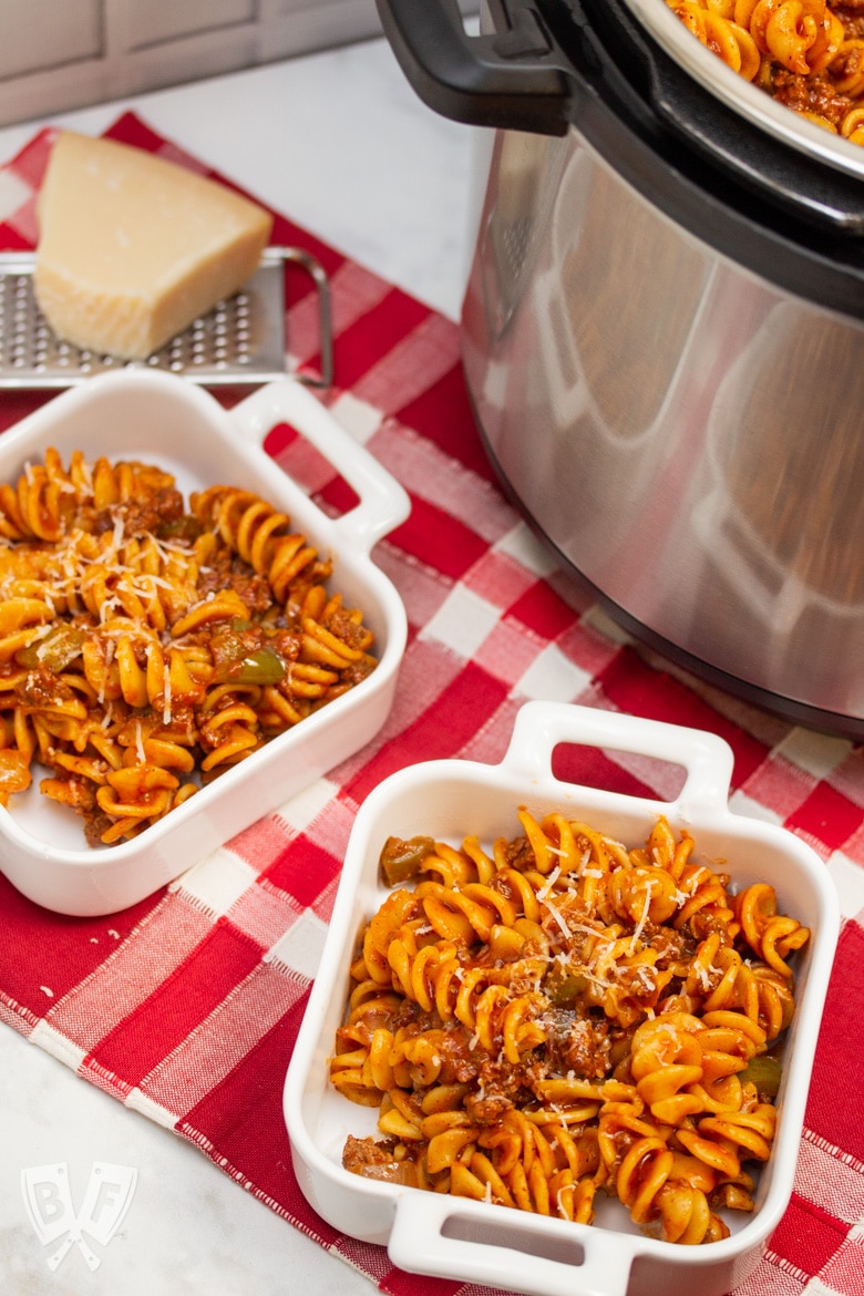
Before I do anything, I need to know how wide the block of parmesan cheese at (135, 245) is. I need it in centimeters.
8.1 cm.
how long the dish handle at (624, 738) in real life
I need it in centimeters.
6.9 cm.
Could you work out the distance between the block of parmesan cheese at (135, 245) and the dish handle at (624, 738) (centimeters)?
27.1 cm.
Guess how far the block of parmesan cheese at (135, 245) is from the lens. I need it in centimeters.
84.1 cm.
Report the depth value at the dish handle at (624, 738). I need it in centimeters.
72.0 cm.
